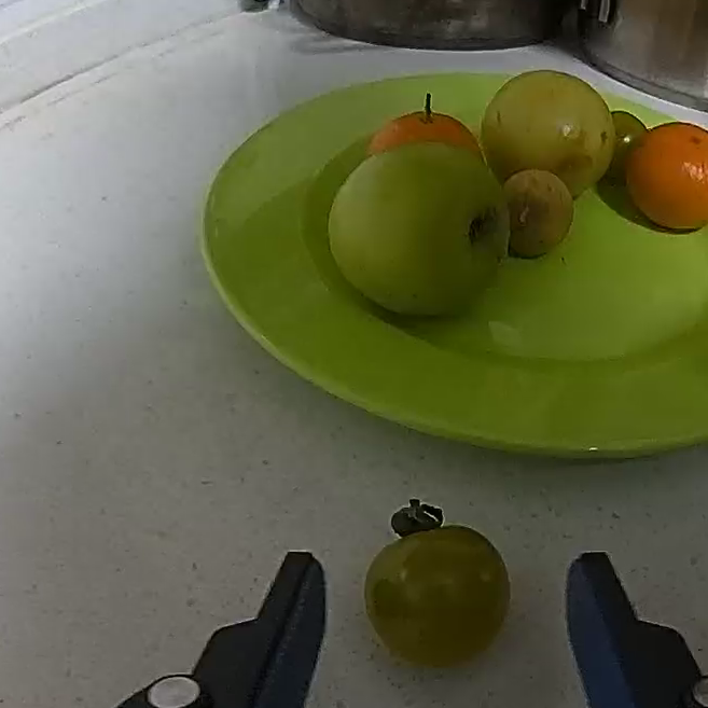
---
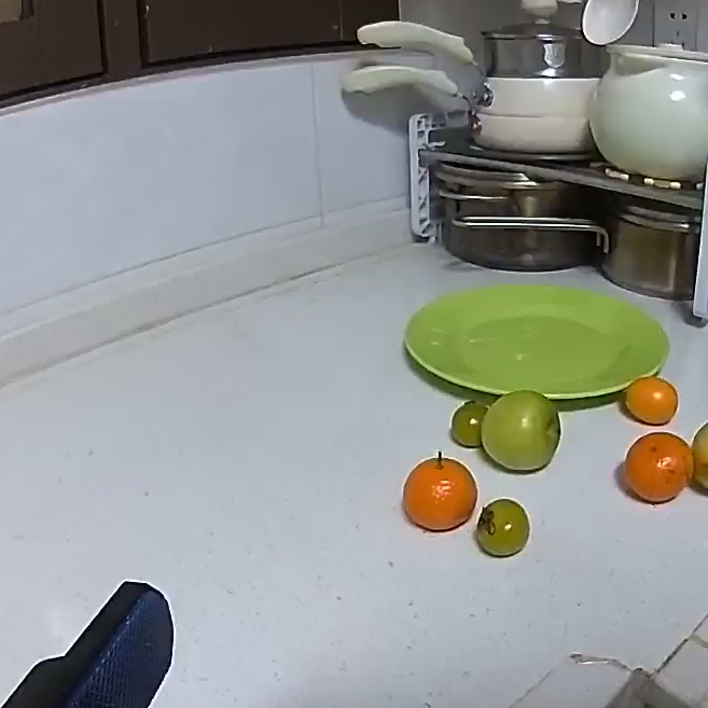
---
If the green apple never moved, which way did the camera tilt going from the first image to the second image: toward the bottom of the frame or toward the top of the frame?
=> toward the top of the frame
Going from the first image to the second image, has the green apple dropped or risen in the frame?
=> dropped
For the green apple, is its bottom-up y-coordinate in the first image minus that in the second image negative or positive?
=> positive
